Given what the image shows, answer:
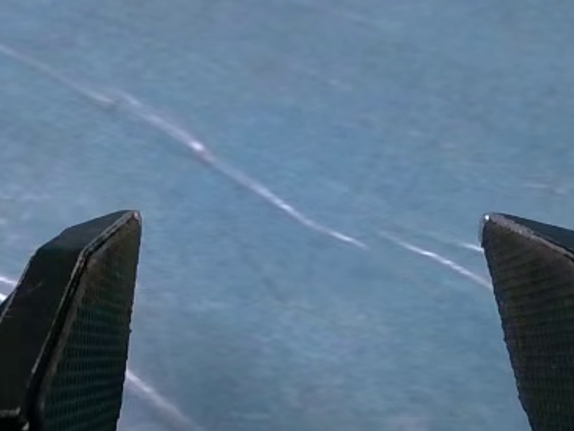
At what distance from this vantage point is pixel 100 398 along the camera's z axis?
3.01 inches

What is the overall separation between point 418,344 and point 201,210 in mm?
65

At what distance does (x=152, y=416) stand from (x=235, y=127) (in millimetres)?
85

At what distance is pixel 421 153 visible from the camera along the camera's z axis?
0.171 m

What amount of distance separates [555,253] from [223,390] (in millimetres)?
82

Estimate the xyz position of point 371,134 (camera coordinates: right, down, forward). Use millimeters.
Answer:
(24, -23, 177)

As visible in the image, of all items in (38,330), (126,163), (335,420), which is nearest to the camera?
(38,330)

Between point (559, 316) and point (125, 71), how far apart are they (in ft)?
0.523

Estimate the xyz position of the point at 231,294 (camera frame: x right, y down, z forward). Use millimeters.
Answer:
(-14, 19, 152)

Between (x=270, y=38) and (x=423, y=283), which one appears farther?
(x=270, y=38)

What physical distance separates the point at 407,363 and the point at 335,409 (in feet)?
0.062

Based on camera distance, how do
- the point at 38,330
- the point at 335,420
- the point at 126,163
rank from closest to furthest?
the point at 38,330
the point at 335,420
the point at 126,163

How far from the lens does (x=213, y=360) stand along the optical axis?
14.3 centimetres

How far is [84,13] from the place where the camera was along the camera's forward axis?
8.69 inches

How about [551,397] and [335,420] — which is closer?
[551,397]

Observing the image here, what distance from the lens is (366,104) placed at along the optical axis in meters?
0.183

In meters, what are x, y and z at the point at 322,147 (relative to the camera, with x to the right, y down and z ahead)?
(0.010, -0.019, 0.176)

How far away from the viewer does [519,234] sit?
3.67 inches

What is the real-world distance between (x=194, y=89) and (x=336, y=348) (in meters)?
0.095

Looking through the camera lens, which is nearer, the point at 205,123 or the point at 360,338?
the point at 360,338

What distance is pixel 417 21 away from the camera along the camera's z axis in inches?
7.91

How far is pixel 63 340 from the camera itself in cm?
6.6

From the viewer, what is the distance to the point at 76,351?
2.73 inches
